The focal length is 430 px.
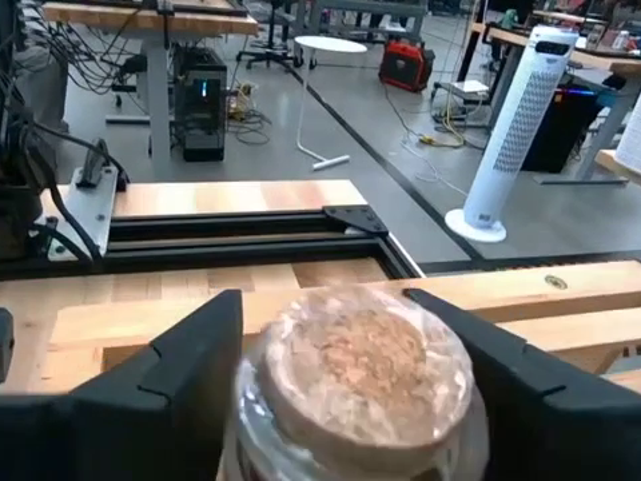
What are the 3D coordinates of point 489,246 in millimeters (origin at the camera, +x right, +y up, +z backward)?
(802, -28, -2162)

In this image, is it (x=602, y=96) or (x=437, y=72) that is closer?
(x=602, y=96)

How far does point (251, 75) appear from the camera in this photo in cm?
400.0

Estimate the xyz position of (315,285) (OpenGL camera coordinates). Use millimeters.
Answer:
(-6, -44, -434)

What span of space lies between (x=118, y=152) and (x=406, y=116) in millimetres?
2272

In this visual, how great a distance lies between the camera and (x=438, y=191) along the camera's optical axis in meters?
2.570

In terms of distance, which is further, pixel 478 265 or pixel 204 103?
pixel 204 103

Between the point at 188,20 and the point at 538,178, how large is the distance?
2358 mm

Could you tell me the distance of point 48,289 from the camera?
372 mm

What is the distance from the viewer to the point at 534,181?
9.515ft

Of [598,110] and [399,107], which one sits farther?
[399,107]

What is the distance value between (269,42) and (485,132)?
2.400 metres

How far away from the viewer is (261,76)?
4003mm

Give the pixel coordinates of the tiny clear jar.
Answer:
(355,368)

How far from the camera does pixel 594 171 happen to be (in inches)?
121.38

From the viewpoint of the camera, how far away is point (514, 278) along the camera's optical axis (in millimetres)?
190

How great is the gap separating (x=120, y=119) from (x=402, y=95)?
8.306ft

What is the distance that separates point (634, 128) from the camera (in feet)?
2.850
